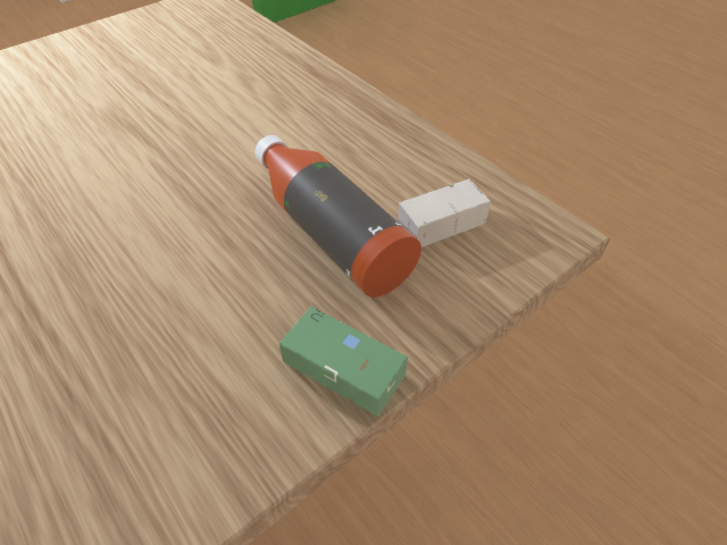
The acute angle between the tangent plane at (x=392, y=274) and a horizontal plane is 90 deg.
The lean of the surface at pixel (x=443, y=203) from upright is 90 deg.
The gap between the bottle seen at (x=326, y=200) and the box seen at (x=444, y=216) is 0.017 m.
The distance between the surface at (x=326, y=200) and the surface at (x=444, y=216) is 0.105 m.
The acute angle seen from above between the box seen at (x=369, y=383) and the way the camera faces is 58 deg.
